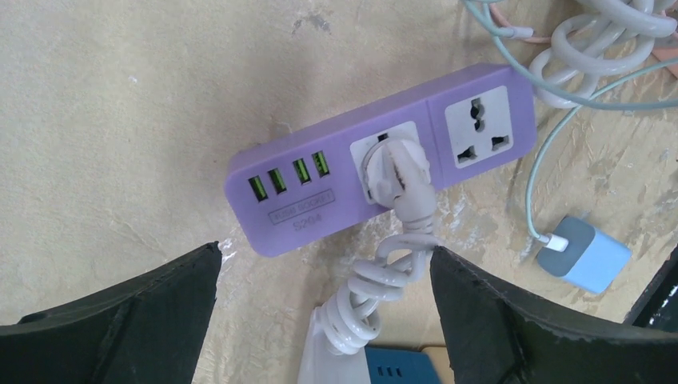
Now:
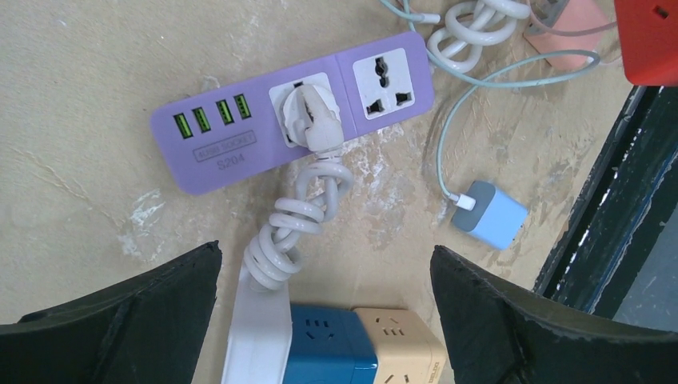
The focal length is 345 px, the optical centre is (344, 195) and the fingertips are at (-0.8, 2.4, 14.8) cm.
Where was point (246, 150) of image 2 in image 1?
[324, 210]
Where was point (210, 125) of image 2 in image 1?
[286, 185]
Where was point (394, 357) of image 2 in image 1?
out of view
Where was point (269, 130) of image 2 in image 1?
[349, 186]
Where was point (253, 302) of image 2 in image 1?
[329, 364]
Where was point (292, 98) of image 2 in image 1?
[377, 155]
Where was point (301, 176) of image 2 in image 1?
[386, 243]
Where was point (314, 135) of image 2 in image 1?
[405, 205]
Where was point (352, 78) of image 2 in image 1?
[443, 125]
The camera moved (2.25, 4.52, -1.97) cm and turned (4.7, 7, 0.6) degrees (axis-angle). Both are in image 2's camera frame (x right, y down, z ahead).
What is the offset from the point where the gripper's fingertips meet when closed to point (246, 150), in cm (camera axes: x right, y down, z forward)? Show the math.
Match in image 1: (324, 210)
Lens distortion: small
With the camera's turn undone = (324, 210) rotated by (-4.7, -7, -0.6) degrees = (281, 239)
Shift in y = 239 − 150 = 89 px
Pixels from centre = 239 − 195 = 44 px
Depth = (focal length × move down − pixels from centre × move ahead) / shift = (345 × 4.52 − 44 × (-1.97)) / 89 = (1559.4 − (-86.68)) / 89 = 1646.08 / 89 = 18.5 cm
Right of the camera = (x − centre x) × depth / focal length = (246 − 344) × 18.5 / 345 = -5.3 cm
Down from the camera = (y − centre y) × depth / focal length = (150 − 195) × 18.5 / 345 = -2.4 cm
Offset = (right, down, depth) − fingertips = (-5.3, -2.4, 18.5) − (-0.8, 2.4, 14.8) = (-4.5, -4.8, 3.7) cm
Between the fingers? no
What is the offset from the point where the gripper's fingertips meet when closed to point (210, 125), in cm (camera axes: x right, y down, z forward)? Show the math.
Match in image 1: (286, 185)
Lens distortion: small
With the camera's turn undone = (286, 185) rotated by (-4.7, -7, -0.6) degrees = (241, 214)
Shift in y = 214 − 125 = 89 px
Pixels from centre = 214 − 195 = 19 px
Depth = (focal length × move down − pixels from centre × move ahead) / shift = (345 × 4.52 − 19 × (-1.97)) / 89 = (1559.4 − (-37.43)) / 89 = 1596.83 / 89 = 17.9 cm
Right of the camera = (x − centre x) × depth / focal length = (210 − 344) × 17.9 / 345 = -7.0 cm
Down from the camera = (y − centre y) × depth / focal length = (125 − 195) × 17.9 / 345 = -3.6 cm
Offset = (right, down, depth) − fingertips = (-7.0, -3.6, 17.9) − (-0.8, 2.4, 14.8) = (-6.2, -6.0, 3.1) cm
Between the fingers? no
